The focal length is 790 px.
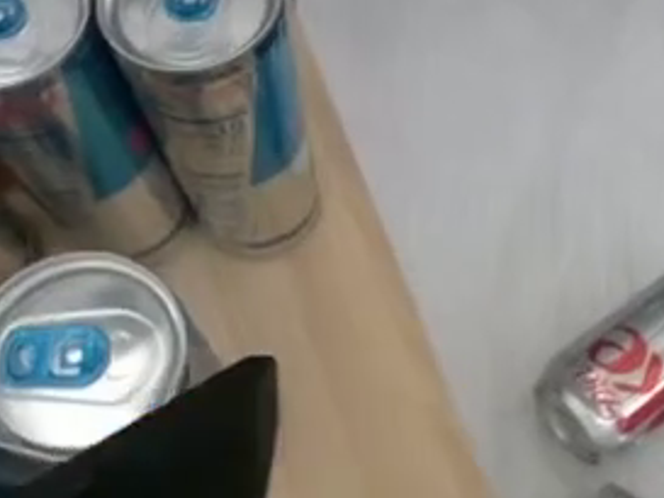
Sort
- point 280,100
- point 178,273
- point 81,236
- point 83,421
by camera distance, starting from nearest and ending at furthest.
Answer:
point 83,421
point 280,100
point 81,236
point 178,273

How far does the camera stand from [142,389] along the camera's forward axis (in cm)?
18.6

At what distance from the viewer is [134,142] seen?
0.893ft

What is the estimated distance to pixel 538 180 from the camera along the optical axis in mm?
508

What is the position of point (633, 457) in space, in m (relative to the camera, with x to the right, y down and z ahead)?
(0.173, 0.120, 0.436)

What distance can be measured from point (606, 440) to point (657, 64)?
11.34 inches

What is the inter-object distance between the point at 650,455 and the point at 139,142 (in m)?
0.334

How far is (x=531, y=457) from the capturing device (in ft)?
1.444

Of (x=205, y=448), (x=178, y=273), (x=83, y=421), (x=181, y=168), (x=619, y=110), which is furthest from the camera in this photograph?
(x=619, y=110)

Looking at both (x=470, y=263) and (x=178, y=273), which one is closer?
(x=178, y=273)

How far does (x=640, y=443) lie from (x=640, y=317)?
0.269ft

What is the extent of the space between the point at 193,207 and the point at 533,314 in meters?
0.245

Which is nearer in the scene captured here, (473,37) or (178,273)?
(178,273)

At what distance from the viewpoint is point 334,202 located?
1.145 feet

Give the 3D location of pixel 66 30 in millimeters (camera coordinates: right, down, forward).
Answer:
(-73, -61, 227)

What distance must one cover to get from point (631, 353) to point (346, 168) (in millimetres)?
179

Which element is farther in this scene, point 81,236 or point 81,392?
point 81,236

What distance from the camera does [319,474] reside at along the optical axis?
304 mm

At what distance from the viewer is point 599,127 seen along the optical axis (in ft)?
1.709

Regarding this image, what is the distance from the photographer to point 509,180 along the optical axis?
20.05 inches

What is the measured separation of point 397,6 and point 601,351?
0.300 metres

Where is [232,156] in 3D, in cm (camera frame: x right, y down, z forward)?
(-3.1, -3.0, 26.0)

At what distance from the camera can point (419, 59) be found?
1.805ft
